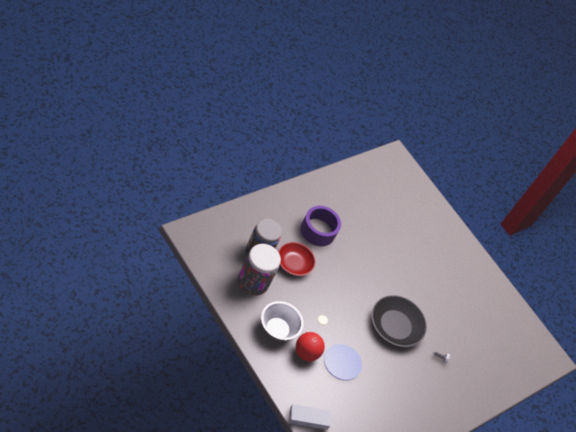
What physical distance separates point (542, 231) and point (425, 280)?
1531 mm

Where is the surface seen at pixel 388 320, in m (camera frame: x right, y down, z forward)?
(0.247, 0.256, 2.462)

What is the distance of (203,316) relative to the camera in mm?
3286

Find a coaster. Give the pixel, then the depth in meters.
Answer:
(343,362), 2.353 meters

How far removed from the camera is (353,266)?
2.534 meters

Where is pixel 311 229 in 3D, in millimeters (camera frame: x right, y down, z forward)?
(59, 33, 2502)

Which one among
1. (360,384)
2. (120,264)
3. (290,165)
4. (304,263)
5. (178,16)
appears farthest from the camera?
(178,16)

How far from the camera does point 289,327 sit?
7.757 feet

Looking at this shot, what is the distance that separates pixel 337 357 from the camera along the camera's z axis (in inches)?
92.78

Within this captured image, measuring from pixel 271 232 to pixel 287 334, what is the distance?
244 mm

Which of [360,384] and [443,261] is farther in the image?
[443,261]

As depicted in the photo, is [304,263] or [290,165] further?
[290,165]

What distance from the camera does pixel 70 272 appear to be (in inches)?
127.52

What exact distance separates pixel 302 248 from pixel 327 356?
0.295 meters

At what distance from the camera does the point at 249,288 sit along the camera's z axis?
236.9 cm

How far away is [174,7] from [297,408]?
231.8cm

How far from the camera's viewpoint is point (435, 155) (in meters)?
4.031

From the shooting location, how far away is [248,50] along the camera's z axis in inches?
160.49
